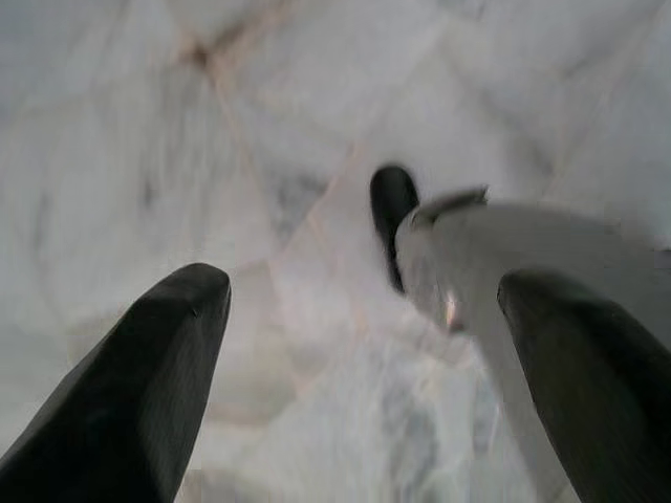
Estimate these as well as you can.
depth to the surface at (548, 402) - 7.8 cm.
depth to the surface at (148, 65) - 59.6 cm.
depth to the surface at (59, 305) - 64.1 cm.
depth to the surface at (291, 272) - 63.7 cm.
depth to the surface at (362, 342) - 65.2 cm.
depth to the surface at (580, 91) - 61.1 cm.
